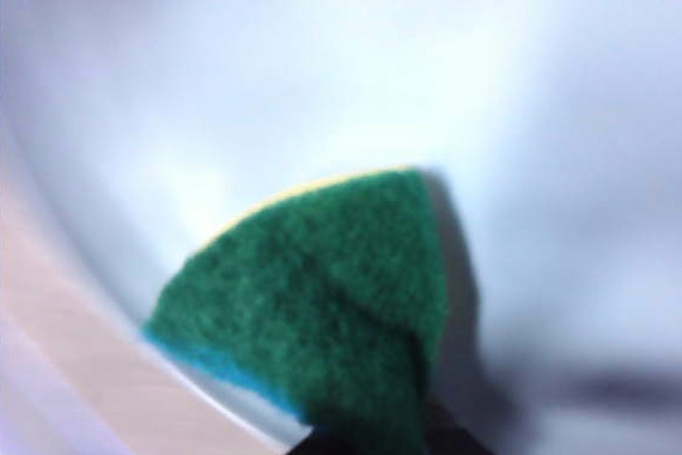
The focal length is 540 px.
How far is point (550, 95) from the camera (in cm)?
11.1
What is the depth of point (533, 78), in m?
0.110
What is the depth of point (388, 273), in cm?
11.8
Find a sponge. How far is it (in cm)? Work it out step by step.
Pixel: (312, 305)
Edges: (277, 403), (424, 188)
Apparent span = √((424 − 277)² + (403 − 188)²) = 260 px
True span ≈ 5.7 cm
Depth = focal length × true span / apparent span = 540 × 5.7 / 260 = 11.8 cm
